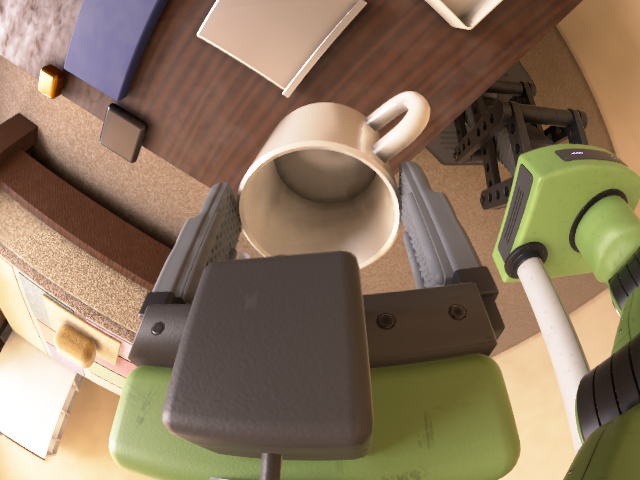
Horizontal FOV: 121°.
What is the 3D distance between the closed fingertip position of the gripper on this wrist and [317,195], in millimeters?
75

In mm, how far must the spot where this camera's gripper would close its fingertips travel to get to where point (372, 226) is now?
51

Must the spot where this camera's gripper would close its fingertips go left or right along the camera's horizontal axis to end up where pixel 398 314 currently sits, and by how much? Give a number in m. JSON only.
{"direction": "right", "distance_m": 0.021}

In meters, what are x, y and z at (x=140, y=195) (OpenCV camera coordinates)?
(-1.108, -0.275, 1.634)

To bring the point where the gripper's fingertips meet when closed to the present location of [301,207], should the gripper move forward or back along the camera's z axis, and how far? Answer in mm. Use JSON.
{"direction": "forward", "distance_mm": 68}

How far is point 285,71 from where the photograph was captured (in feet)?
1.296

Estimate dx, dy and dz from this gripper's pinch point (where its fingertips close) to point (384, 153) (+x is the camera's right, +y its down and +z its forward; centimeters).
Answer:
(3.3, -1.7, -1.8)

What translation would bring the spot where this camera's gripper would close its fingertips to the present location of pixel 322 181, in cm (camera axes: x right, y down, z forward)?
(0.4, -1.9, 6.6)

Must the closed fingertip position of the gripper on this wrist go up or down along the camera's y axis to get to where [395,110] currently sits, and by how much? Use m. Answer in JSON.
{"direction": "up", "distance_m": 0.051}

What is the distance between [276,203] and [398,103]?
0.104 meters

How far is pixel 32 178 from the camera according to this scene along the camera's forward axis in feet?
3.938

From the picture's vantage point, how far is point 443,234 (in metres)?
0.100

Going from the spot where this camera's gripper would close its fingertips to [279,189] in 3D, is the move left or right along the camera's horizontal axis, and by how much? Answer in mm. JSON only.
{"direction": "left", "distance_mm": 27}

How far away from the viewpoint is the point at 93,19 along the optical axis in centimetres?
30.7

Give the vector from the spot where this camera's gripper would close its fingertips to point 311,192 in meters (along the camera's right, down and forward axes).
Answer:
(-0.004, -0.012, 0.073)

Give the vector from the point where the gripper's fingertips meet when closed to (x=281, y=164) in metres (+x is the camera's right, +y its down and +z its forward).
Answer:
(-0.026, -0.031, 0.059)

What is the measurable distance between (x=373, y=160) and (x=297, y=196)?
0.350 feet

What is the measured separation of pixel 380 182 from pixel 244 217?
3.73 inches

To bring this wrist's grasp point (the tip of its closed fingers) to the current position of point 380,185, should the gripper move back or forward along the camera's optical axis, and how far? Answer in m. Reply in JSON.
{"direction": "forward", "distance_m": 0.042}

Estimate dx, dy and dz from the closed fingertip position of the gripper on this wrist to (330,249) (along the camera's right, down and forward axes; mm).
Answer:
(9, 30, 41)
